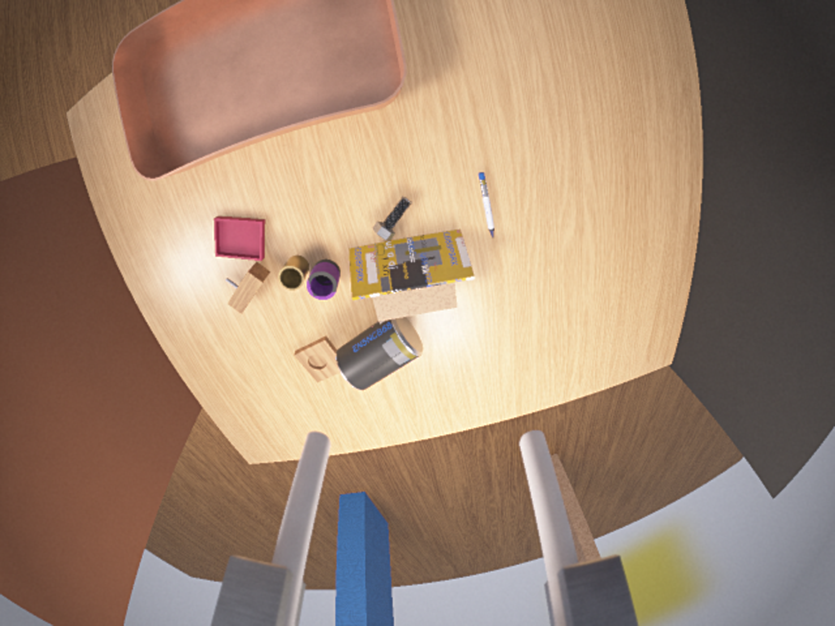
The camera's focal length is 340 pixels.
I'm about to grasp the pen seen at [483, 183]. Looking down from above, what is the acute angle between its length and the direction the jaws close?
77°

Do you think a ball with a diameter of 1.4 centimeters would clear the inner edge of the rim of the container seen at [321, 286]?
yes

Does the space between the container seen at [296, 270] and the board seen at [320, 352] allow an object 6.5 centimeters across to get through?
yes

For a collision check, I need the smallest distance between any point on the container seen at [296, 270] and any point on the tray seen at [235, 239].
3.3 centimeters

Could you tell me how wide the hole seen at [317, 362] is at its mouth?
3.1 centimeters

